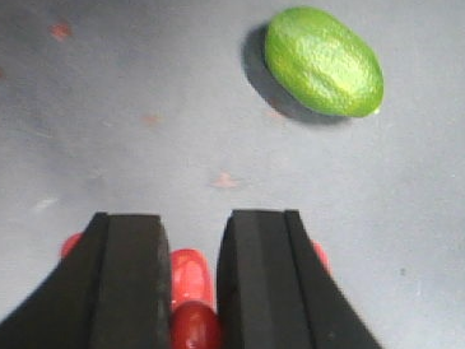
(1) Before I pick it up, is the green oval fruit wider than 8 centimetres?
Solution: no
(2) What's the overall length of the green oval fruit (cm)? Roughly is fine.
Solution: Somewhere around 8 centimetres.
